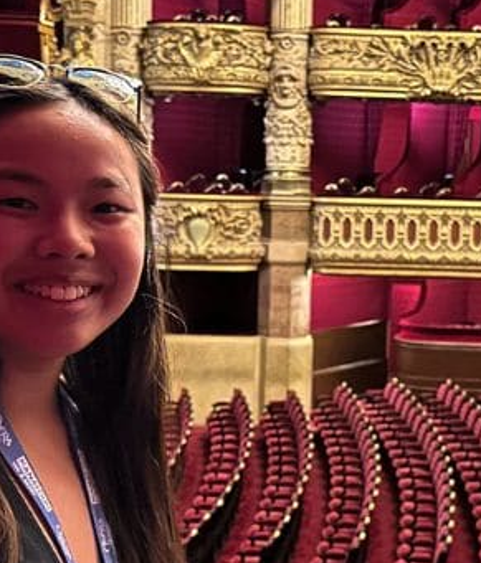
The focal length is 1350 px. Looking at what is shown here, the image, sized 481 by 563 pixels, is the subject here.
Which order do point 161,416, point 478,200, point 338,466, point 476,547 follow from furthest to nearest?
point 478,200
point 338,466
point 476,547
point 161,416

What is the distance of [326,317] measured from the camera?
832 centimetres

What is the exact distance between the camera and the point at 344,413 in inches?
258

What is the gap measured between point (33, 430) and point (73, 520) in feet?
0.15

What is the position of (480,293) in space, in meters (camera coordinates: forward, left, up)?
(8.58, -1.54, -0.08)

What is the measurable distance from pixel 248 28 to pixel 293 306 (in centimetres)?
156

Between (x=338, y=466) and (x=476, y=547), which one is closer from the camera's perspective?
(x=476, y=547)

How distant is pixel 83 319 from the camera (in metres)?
0.61

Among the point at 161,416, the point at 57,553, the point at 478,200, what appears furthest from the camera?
the point at 478,200

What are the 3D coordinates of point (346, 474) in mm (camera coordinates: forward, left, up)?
(4886, -383, -698)

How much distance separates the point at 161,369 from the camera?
72 cm

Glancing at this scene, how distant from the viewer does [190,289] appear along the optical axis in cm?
797

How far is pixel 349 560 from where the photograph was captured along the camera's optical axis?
374 centimetres

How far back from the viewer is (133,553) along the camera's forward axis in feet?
2.22

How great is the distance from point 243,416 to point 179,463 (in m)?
1.04

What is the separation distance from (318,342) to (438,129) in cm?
166

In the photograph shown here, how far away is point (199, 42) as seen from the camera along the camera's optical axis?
741 cm

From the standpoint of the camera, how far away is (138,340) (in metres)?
0.72

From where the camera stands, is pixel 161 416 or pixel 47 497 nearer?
pixel 47 497

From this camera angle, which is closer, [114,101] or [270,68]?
[114,101]

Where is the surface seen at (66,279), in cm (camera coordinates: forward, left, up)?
(61, 8, 0)

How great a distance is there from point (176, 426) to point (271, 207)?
1711mm

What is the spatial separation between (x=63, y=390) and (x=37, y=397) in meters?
0.05
